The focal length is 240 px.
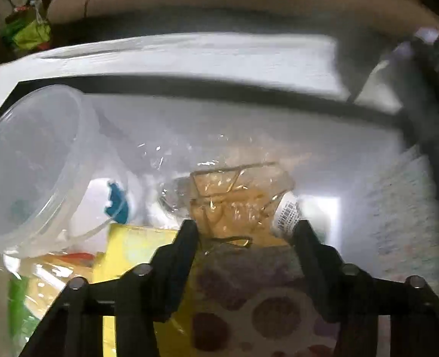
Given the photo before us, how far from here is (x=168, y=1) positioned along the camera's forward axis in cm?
62.9

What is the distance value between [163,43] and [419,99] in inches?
13.74

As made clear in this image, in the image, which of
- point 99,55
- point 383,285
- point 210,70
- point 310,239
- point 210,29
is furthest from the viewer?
point 210,29

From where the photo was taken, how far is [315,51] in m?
0.273

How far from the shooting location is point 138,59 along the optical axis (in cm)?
31.4

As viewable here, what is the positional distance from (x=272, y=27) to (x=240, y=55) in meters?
0.517

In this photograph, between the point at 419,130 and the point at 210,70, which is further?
the point at 210,70

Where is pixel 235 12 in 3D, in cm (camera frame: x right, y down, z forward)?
(4.0, -54.6, 64.2)

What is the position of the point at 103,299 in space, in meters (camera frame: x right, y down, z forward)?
(-0.043, 0.044, 0.070)

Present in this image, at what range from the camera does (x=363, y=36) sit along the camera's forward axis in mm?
615

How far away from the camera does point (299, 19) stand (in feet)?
2.034

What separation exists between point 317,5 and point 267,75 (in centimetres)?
57.9

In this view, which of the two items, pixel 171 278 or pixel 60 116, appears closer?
pixel 171 278

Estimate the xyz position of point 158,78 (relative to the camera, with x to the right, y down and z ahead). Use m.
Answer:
(-0.040, -0.061, 0.135)

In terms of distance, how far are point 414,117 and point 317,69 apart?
17.7 centimetres

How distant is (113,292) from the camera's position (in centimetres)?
7.3

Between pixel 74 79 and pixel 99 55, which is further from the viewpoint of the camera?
pixel 99 55

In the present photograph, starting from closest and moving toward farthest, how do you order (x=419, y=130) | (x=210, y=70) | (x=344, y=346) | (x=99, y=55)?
1. (x=344, y=346)
2. (x=419, y=130)
3. (x=210, y=70)
4. (x=99, y=55)

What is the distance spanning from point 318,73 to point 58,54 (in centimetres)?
48.5

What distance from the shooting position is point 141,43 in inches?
12.82

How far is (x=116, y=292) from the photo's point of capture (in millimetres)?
67

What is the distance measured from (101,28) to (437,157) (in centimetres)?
105.8

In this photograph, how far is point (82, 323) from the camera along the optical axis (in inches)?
2.17
